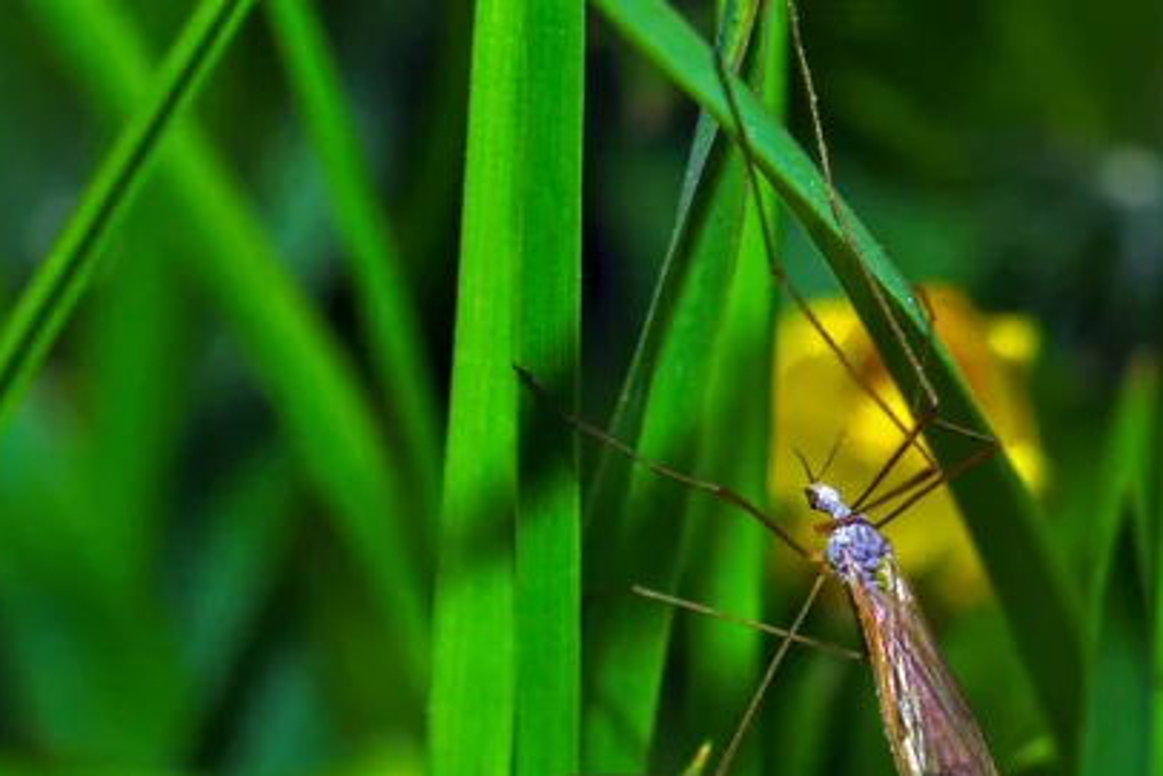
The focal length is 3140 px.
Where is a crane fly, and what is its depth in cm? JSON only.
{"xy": [920, 708], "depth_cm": 12.4}
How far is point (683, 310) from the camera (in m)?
0.10
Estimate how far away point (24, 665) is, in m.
0.17
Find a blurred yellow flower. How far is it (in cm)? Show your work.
Location: (877, 436)
Edge pixels: (777, 345), (1038, 491)
Size in the image = √((1038 − 777)² + (491 − 345)²) = 299 px
Actual size ≈ 1.5 cm
Distance from the camera = focal length × actual size ÷ size in the image = 3140 × 1.5 ÷ 299 = 15.8 cm
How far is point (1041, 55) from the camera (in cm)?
17.7
